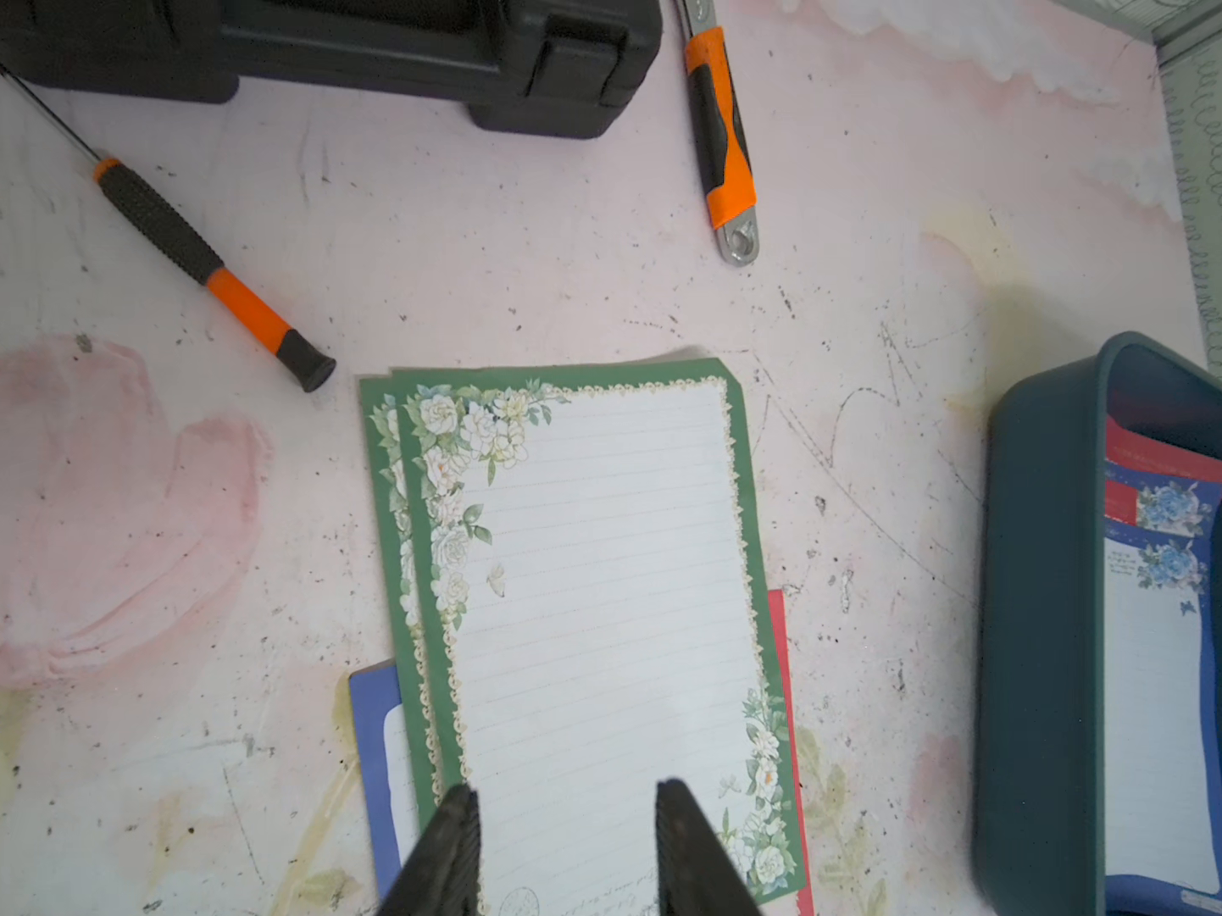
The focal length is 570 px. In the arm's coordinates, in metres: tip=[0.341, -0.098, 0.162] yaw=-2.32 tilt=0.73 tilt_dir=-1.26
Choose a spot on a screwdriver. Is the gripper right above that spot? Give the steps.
Screwdriver: pixel (136, 198)
Spot straight below the gripper: (424, 684)
Offset right in the picture: about -0.105 m
Offset up in the picture: about 0.158 m
Picture right, in the arm's axes = (cos(yaw), sin(yaw)) = (cos(-2.32), sin(-2.32)) = (-0.681, -0.732)
Picture up, in the arm's axes = (-sin(yaw), cos(yaw)) = (0.732, -0.681)
Move = offset right * picture right + offset up * picture up = -0.105 * (-0.681, -0.732) + 0.158 * (0.732, -0.681) = (0.187, -0.031) m
Target = tip + move = (0.341, -0.098) + (0.187, -0.031) = (0.528, -0.129) m
Distance to move = sqrt(0.187^2 + (-0.031)^2) = 0.190 m
Lined up (within 0.02 m)? 0.190 >= 0.02, so no
